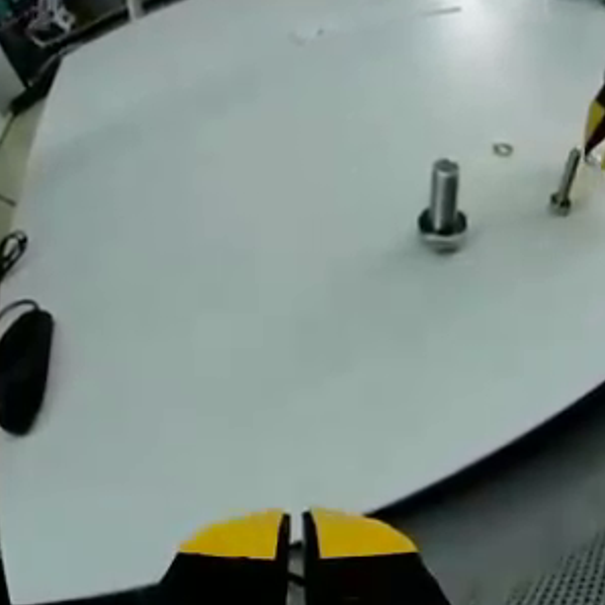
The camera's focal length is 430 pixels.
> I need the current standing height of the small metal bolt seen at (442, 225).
About 0.068m.
